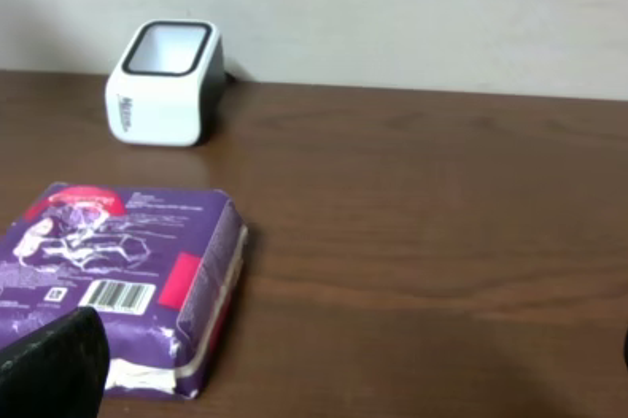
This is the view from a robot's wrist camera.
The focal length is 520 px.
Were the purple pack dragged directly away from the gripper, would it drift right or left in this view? left
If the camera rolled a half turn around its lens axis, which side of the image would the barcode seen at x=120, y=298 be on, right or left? right
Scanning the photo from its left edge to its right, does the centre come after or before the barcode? after
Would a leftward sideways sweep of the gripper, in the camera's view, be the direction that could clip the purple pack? yes
